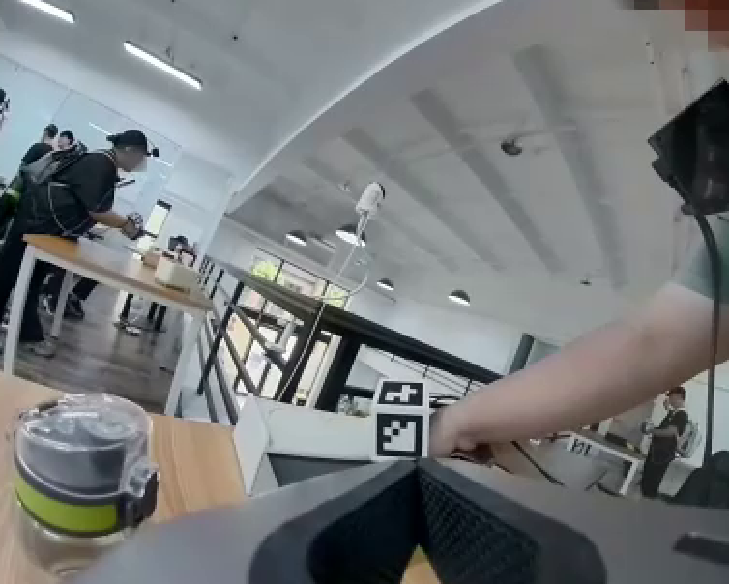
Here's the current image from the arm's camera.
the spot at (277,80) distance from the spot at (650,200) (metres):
5.1
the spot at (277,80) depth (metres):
3.6
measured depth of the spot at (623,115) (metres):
1.8
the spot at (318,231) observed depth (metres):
8.2
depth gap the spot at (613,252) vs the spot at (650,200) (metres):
1.3
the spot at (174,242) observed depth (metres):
6.1
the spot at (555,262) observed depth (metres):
5.4
